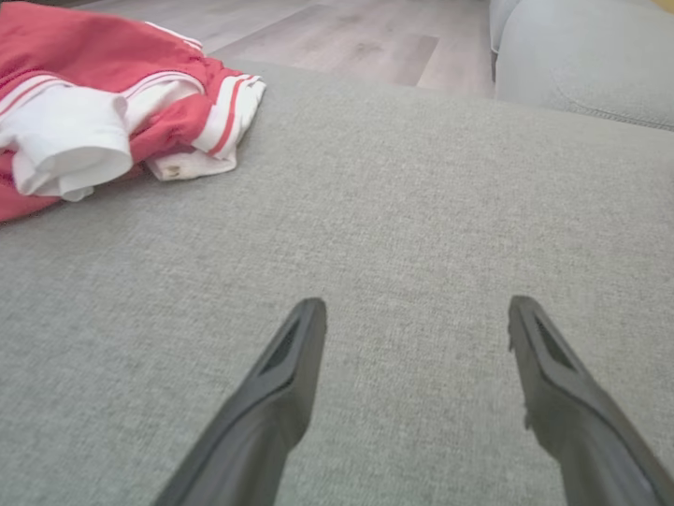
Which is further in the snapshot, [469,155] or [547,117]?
[547,117]

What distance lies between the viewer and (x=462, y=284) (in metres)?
0.198

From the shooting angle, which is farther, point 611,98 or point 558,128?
point 611,98

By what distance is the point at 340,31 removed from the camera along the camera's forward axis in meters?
2.129

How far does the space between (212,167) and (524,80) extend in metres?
0.721

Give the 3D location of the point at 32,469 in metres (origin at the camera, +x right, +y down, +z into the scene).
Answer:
(-0.093, 0.067, 0.150)

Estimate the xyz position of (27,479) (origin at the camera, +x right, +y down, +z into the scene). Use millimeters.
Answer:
(-93, 69, 148)

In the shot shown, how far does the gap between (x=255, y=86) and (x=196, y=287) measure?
22.0cm

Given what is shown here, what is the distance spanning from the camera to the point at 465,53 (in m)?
2.002

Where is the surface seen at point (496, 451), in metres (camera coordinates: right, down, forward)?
(0.053, 0.067, 0.144)

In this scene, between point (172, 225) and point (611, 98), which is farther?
point (611, 98)

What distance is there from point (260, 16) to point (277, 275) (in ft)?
7.671

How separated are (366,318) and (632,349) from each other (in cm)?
11.0

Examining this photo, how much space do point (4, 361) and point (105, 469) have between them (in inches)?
2.43

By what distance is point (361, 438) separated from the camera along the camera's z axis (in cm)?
15.1

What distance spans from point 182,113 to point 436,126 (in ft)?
0.555

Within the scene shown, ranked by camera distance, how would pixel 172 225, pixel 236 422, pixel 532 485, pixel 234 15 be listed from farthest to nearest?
pixel 234 15 > pixel 172 225 > pixel 532 485 > pixel 236 422

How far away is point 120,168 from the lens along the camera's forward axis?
0.233 m

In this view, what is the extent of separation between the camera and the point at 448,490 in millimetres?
137

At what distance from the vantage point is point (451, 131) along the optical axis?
0.325 m

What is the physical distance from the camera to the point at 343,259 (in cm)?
21.2

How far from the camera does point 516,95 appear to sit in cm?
81.5

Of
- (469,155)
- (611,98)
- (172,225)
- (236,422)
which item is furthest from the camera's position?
(611,98)
